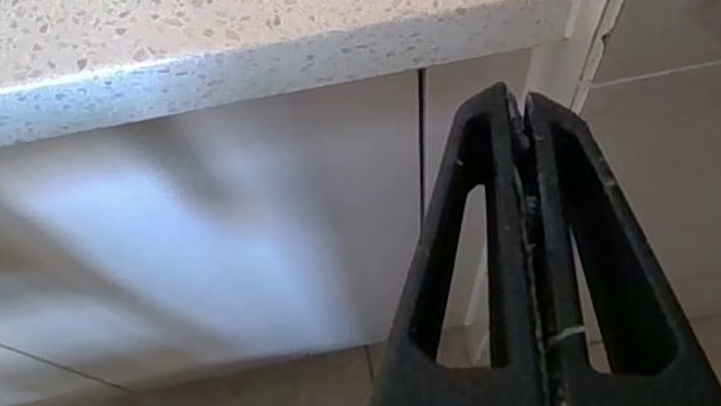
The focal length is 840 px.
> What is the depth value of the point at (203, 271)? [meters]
That's 0.655 m.
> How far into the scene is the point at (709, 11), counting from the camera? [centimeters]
Depth: 31.0 cm.
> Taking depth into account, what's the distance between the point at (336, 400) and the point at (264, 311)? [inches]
About 15.1 in.
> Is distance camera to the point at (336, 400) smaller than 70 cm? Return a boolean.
False
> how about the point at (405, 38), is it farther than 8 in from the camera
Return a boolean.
True
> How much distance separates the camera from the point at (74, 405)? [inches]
Around 46.9 in.
